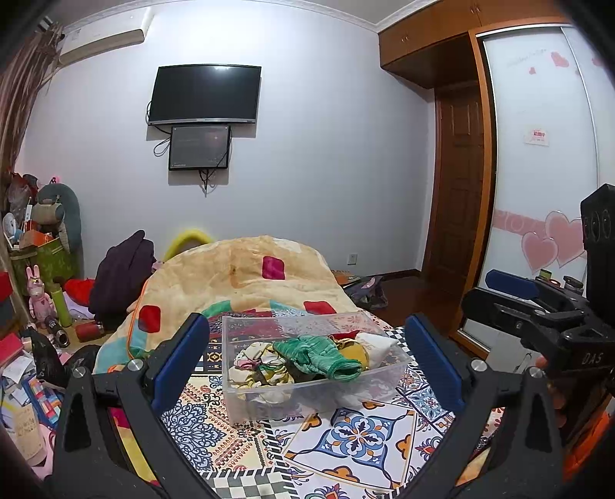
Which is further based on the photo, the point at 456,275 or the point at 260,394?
the point at 456,275

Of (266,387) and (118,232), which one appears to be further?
(118,232)

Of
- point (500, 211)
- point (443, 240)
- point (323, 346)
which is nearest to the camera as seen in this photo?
point (323, 346)

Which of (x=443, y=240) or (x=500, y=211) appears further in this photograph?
(x=443, y=240)

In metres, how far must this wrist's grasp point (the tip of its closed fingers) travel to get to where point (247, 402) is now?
0.18

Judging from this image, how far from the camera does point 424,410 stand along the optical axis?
260 mm

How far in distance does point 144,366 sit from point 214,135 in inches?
60.13

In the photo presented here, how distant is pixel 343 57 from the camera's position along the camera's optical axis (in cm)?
149.0

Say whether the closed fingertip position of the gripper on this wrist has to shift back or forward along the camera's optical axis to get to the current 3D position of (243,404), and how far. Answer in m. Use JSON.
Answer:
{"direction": "forward", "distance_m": 0.089}

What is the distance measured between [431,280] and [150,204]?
100.67 inches

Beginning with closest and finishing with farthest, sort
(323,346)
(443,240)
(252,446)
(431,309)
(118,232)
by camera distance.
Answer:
(252,446)
(323,346)
(118,232)
(431,309)
(443,240)

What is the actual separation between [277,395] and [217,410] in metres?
0.10

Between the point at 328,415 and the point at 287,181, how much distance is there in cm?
155.0

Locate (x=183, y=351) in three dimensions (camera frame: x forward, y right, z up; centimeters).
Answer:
(8.0, -5.0, -4.2)

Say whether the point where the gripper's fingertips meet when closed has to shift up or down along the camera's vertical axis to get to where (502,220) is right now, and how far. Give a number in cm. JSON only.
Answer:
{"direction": "up", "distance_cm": 18.6}

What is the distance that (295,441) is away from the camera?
0.21 metres

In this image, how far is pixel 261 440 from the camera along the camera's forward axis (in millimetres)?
212

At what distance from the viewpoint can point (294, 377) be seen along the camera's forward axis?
0.27 m

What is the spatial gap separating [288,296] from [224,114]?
123.2cm

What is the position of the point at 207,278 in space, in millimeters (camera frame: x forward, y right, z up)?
(740, -337, -101)

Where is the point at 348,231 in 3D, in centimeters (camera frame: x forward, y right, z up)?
(194.4, 34.1, 13.9)

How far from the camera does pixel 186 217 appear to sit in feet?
4.68

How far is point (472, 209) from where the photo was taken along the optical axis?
1669mm

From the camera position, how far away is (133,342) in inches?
18.44

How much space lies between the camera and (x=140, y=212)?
4.203ft

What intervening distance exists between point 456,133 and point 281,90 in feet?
5.34

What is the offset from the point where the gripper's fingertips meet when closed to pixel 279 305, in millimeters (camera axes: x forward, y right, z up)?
(481, -76, -118)
